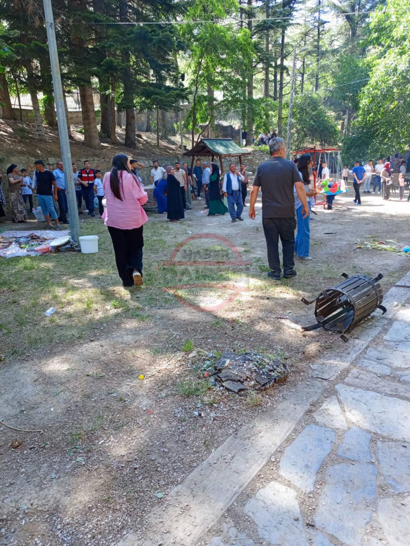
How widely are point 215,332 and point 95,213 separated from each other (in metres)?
11.6

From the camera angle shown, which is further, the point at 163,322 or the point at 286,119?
the point at 286,119

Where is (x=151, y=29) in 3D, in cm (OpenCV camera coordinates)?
(-213, -963, 1590)

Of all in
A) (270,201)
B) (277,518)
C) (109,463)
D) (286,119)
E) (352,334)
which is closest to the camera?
(277,518)

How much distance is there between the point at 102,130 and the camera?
2142cm

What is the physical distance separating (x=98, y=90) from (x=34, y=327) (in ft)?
52.7

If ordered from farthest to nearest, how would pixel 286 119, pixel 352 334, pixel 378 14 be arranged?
pixel 286 119
pixel 378 14
pixel 352 334

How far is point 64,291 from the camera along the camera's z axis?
18.7ft

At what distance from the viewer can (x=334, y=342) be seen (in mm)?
3941

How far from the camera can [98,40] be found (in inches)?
648

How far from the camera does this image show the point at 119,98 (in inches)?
792

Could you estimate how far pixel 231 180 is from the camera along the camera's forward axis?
11.4m

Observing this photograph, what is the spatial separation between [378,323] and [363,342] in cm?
55

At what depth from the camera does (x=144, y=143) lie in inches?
943

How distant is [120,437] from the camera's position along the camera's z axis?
265 cm

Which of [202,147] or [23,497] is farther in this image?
[202,147]

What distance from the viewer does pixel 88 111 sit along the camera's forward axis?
1780 cm

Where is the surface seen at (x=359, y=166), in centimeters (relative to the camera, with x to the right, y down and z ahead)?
(599, -413, 1564)

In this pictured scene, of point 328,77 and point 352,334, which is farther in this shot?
point 328,77

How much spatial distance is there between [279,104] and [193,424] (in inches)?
1359

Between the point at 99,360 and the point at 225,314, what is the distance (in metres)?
1.60

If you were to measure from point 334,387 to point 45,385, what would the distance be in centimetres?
233

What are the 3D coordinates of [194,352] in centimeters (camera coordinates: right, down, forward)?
(-10, 73, 372)
